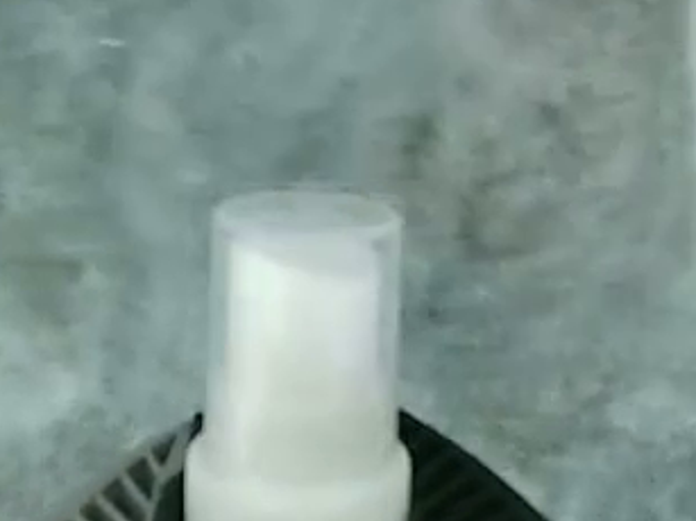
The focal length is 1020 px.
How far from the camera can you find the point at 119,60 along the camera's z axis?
0.440 feet

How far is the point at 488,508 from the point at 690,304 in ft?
0.163

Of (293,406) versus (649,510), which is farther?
(649,510)

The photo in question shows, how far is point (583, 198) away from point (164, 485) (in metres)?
0.067

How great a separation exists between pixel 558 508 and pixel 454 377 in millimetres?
29

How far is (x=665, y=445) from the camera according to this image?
15.1cm

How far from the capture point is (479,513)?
0.368 feet

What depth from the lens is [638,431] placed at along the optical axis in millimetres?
150

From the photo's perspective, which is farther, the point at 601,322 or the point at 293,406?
the point at 601,322

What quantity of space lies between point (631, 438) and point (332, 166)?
2.38 inches

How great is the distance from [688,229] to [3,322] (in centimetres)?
9.7

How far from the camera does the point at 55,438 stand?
15.1cm

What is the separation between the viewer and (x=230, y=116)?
0.447ft

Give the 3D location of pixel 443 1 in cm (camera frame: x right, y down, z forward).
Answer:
(1.2, -3.2, 13.1)

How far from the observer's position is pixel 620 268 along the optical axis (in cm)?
14.2

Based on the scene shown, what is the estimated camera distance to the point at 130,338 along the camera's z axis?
5.76 inches

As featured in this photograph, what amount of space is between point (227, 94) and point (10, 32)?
0.094 ft

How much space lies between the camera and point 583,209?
0.140m

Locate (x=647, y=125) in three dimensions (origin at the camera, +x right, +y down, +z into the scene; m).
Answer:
(0.039, -0.017, 0.136)

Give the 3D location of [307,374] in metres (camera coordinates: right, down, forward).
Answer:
(-0.004, 0.012, 0.107)

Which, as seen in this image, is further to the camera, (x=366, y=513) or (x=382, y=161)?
(x=382, y=161)
